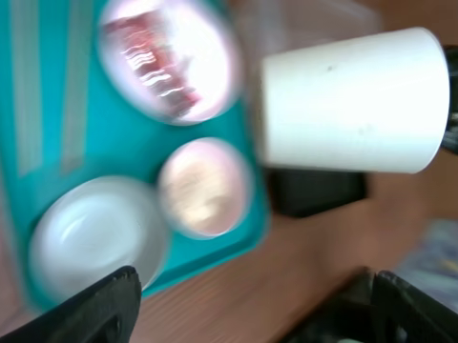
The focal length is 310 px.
- Given the gripper's current pointing direction, how far ahead of the fingertips is the smaller white dish at column 101, row 230? Use a full sentence.
- The approach-axis offset between the TCP and the smaller white dish at column 101, row 230 is 7.7in.
- Am I to the right of the smaller white dish at column 101, row 230, meaning I should slide left? Answer yes or no.
- yes
